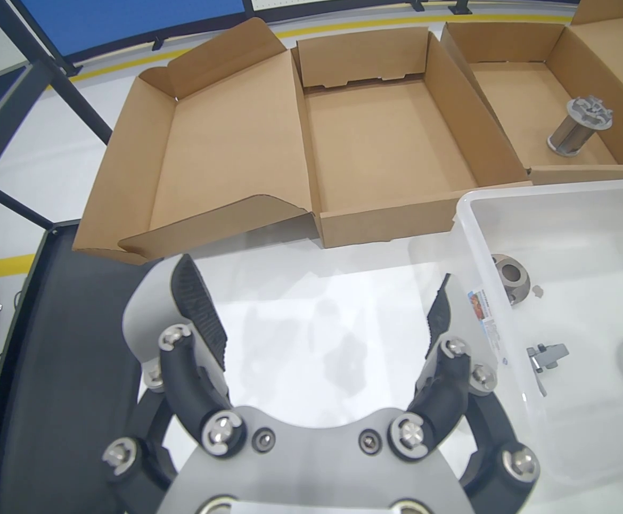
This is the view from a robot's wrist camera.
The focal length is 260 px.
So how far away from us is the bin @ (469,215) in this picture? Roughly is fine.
I'd estimate 19 centimetres.
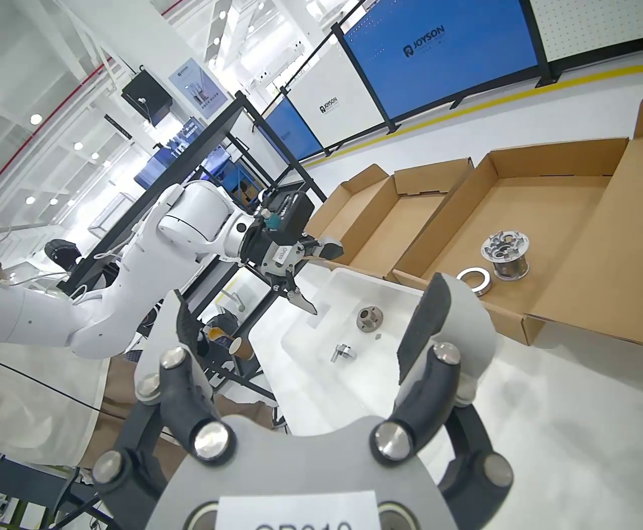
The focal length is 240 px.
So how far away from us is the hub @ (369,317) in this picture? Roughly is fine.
I'd estimate 45 centimetres.
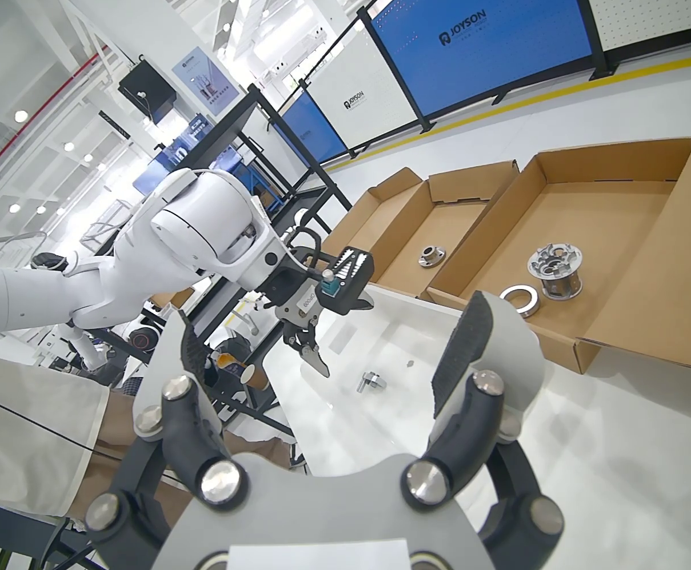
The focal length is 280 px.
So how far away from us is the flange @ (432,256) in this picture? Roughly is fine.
I'd estimate 55 centimetres.
